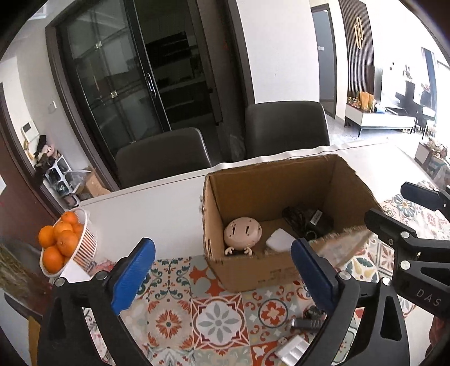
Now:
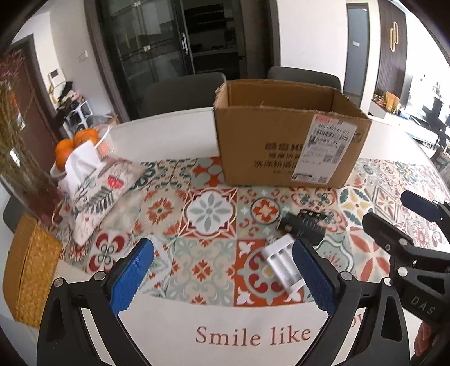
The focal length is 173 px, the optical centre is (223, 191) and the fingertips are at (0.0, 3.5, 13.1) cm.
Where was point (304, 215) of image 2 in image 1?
[311, 316]
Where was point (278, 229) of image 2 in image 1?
[288, 330]
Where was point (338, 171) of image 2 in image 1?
[344, 260]
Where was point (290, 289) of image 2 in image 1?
out of view
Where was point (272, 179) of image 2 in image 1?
[276, 280]
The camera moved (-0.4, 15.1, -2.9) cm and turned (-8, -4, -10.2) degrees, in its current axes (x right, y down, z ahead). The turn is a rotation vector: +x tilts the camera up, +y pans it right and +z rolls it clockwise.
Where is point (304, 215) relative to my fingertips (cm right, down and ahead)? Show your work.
Match in image 1: (311, 316)
Lens distortion: too large to triangulate
Estimated depth ≈ 23.6 cm
Right of the camera ≈ 12.2 cm
Down from the camera ≈ 3.6 cm
Offset = (right, down, depth) - fingertips = (12.2, 3.6, 23.6) - (0.0, 3.5, 13.1) = (12.2, 0.1, 10.5) cm
Is that point where the fingertips would close? no
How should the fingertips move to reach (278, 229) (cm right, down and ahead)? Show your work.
Match in image 1: (288, 330)
Lens distortion: too large to triangulate
Estimated depth ≈ 24.6 cm
Right of the camera ≈ 8.3 cm
Down from the camera ≈ 5.8 cm
Offset = (right, down, depth) - fingertips = (8.3, 5.8, 24.6) - (0.0, 3.5, 13.1) = (8.3, 2.3, 11.5) cm
Is that point where the fingertips would close? no
